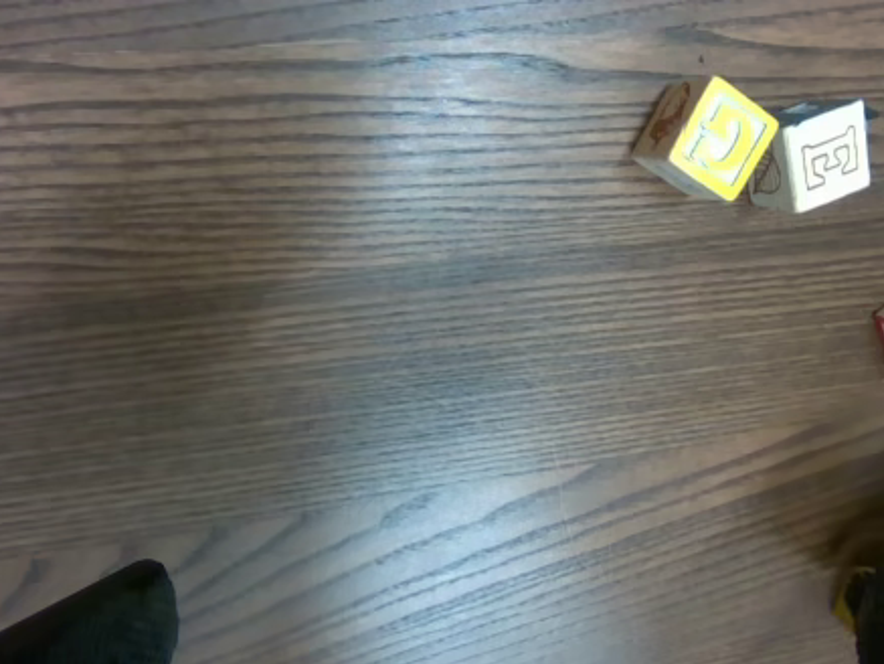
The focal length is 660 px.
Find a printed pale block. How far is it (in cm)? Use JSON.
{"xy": [816, 171], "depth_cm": 22.2}
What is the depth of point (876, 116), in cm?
25.4
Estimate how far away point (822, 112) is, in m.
0.22
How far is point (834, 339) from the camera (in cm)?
28.4
